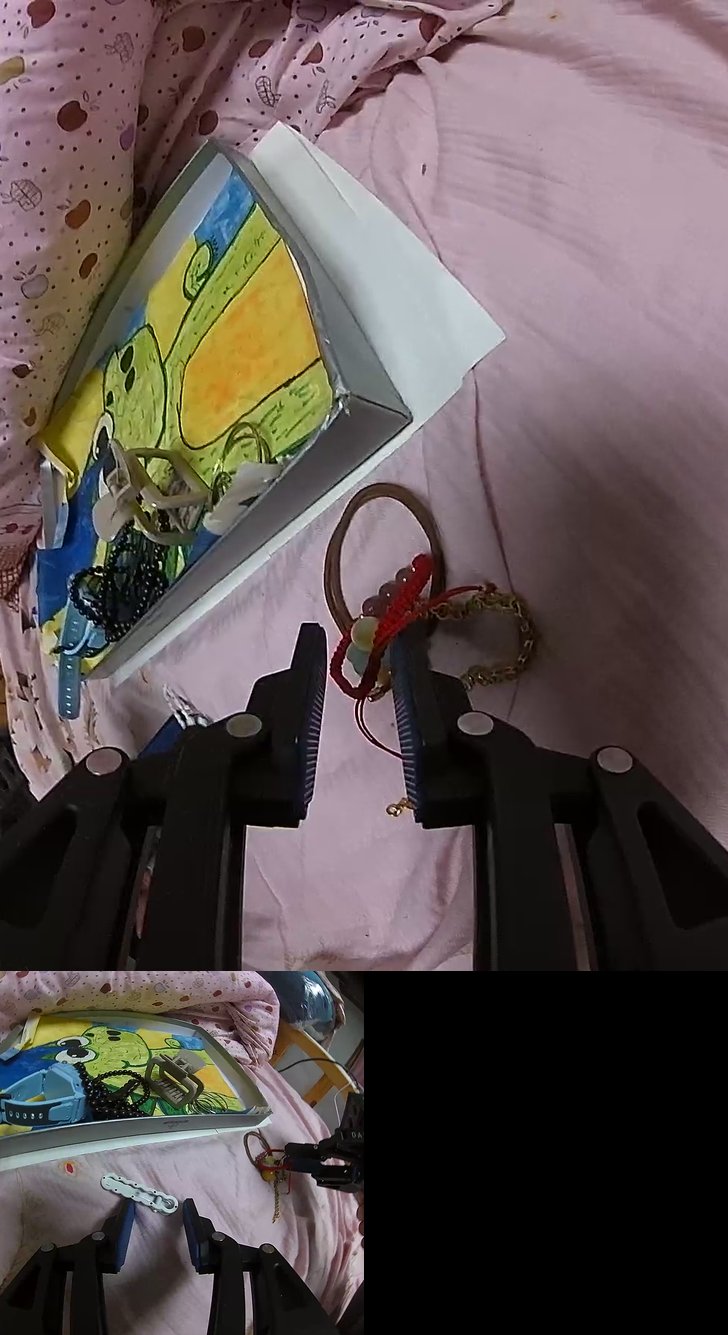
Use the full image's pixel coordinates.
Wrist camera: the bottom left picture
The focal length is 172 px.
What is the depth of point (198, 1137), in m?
0.166
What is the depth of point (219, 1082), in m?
0.237
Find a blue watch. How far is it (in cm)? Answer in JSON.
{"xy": [44, 1102], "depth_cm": 8.9}
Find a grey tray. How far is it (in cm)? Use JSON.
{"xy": [127, 1131], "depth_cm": 12.9}
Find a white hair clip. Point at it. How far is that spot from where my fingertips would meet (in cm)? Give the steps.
Where the fingertips would meet: at (156, 1204), depth ~ 13.1 cm
White hair clip: at (139, 1190), depth ~ 12.1 cm
Ahead = object depth - fingertip depth = 12.1 - 13.1 = -1.0 cm
Right of the fingertips ~ -1.2 cm
Down from the fingertips ~ -1.3 cm
Straight-line distance = sqrt(ahead**2 + right**2 + down**2) = sqrt((-1.0)**2 + (-1.2)**2 + (-1.3)**2) = 2.0 cm
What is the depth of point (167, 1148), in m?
0.147
